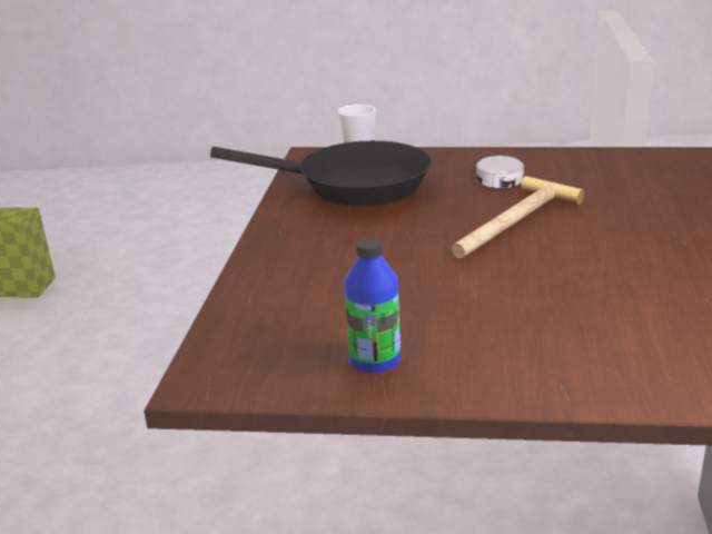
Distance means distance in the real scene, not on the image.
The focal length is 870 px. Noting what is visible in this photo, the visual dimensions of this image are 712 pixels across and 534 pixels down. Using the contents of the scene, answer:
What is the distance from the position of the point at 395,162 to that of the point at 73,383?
1.518 m

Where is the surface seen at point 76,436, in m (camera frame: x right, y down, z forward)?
(-0.787, 0.478, 2.478)

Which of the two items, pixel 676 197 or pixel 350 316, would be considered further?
pixel 676 197

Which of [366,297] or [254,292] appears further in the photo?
[254,292]

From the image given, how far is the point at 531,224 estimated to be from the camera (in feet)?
4.660

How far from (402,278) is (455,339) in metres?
0.184

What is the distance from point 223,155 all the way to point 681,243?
2.674 ft

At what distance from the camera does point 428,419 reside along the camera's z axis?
98.2 centimetres

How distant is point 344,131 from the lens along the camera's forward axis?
170.3 cm

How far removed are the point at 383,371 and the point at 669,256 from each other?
1.698ft

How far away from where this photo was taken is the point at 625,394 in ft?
3.271

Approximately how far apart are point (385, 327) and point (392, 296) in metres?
0.040

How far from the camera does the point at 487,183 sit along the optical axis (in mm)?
1558

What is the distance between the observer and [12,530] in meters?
2.163

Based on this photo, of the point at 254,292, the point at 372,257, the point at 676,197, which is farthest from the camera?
the point at 676,197

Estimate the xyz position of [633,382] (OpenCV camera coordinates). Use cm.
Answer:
(33.0, 13.7, 101.7)

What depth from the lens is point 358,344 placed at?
41.39 inches

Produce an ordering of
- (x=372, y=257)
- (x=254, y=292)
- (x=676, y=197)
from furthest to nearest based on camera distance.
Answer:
(x=676, y=197) > (x=254, y=292) > (x=372, y=257)

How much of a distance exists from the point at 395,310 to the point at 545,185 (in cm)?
57.6

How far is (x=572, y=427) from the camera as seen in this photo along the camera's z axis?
0.963 meters

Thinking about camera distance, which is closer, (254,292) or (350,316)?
(350,316)

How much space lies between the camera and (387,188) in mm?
1490

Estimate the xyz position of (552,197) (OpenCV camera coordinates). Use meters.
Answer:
(0.340, -0.121, 1.491)
